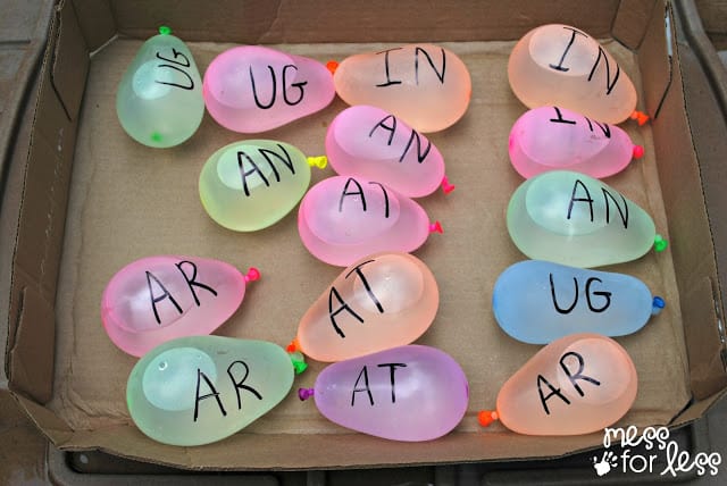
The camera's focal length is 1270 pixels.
Give me the range from the camera to the pink balloon with in @ (568, 144). In centimetres, please. Around 81.8 centimetres.
The orange water balloon @ (568, 388): more than 120 centimetres from the lens or not? (yes/no) No.
Checking: how far is the green water balloon @ (206, 387) from my camera right now in centimetres? Around 74.4 centimetres.
